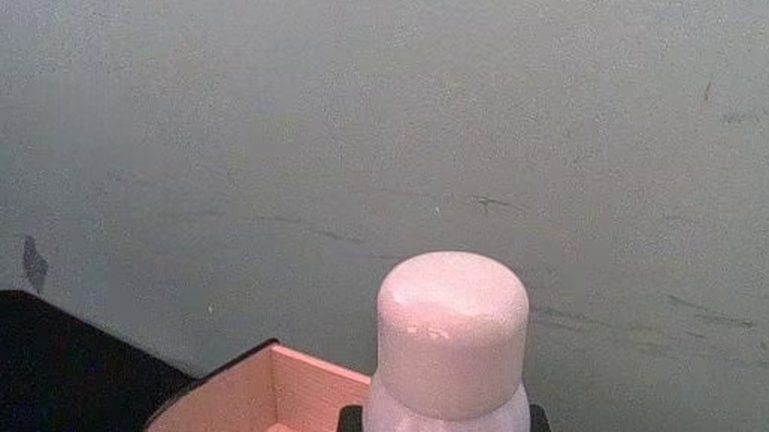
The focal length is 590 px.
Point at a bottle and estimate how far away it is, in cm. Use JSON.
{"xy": [445, 416], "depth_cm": 12.6}
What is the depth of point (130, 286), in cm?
59.5
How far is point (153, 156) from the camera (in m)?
0.508
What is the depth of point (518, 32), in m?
0.299
